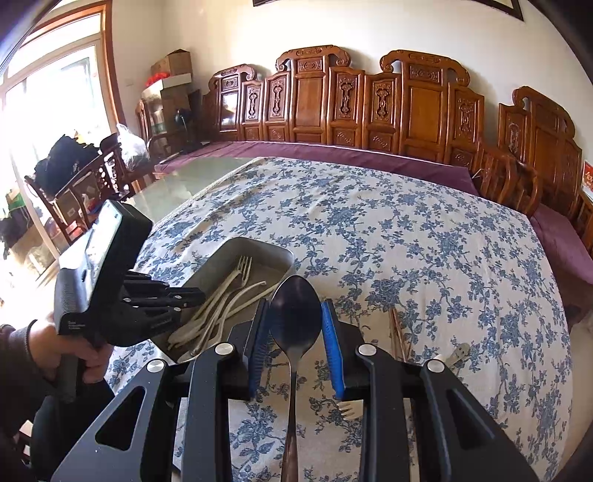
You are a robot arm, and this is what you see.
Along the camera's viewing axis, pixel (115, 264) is 132 millimetres out.
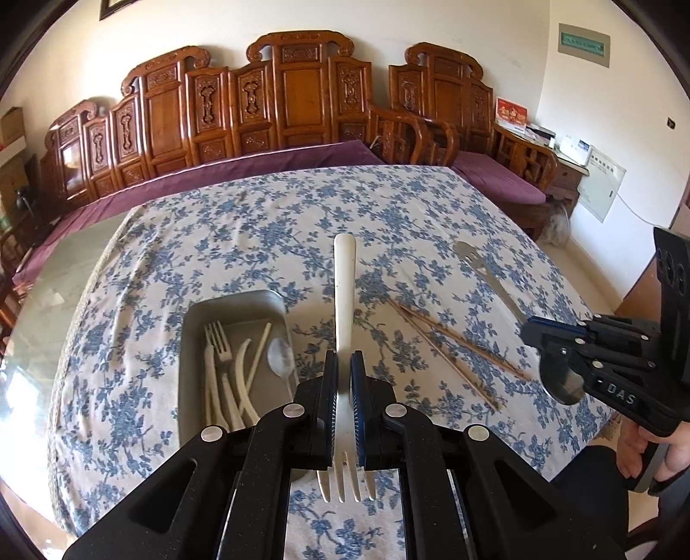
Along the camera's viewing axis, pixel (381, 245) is 450 millimetres out.
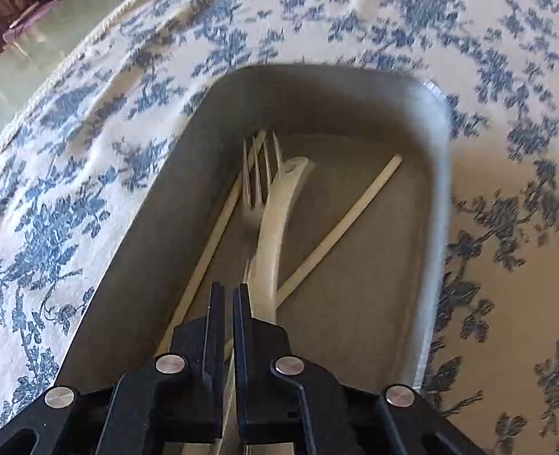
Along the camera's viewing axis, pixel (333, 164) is 200 millimetres out.
